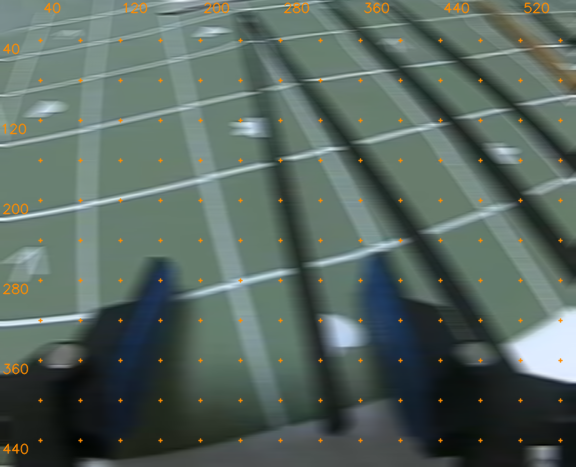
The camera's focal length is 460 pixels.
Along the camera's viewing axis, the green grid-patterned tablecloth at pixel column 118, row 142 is 19 cm out.
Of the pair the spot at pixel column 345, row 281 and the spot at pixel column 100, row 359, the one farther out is the spot at pixel column 345, row 281.
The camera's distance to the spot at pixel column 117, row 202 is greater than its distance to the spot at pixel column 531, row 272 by 2 cm.
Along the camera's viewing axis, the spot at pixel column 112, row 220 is 16 cm out.
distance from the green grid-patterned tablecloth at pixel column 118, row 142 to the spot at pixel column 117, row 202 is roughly 4 cm
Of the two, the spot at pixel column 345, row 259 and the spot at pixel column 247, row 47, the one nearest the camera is the spot at pixel column 345, row 259.
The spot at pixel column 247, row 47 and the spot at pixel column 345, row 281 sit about 15 cm from each other.
